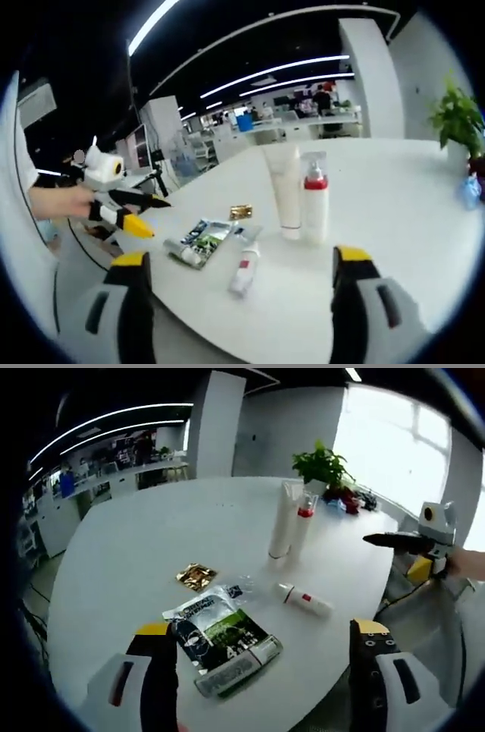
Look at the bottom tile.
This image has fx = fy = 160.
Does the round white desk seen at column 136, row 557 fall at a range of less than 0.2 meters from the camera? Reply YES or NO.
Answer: NO
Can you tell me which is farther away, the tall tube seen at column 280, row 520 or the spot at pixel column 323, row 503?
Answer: the spot at pixel column 323, row 503
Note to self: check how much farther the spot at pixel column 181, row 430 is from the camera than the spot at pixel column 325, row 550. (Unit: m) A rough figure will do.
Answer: about 3.25 meters
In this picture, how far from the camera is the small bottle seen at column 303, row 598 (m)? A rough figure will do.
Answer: about 0.26 meters
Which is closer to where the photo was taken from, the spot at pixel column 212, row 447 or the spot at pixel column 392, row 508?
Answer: the spot at pixel column 392, row 508
